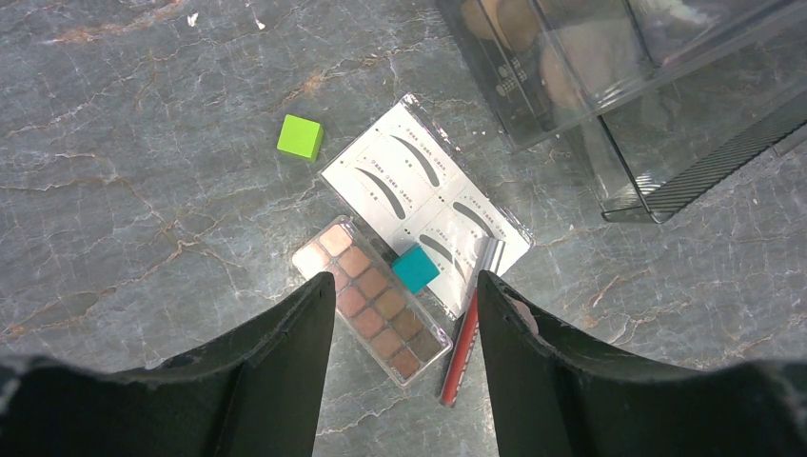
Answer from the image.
Going from the top of the image toward the bottom, which do you get to later: the green cube at <301, 132> or the teal cube at <416, 270>?
the teal cube
If the robot collected items in top-down order as shown in the photo, which of the green cube at <301, 132> or the teal cube at <416, 270> would be collected earlier?
the green cube
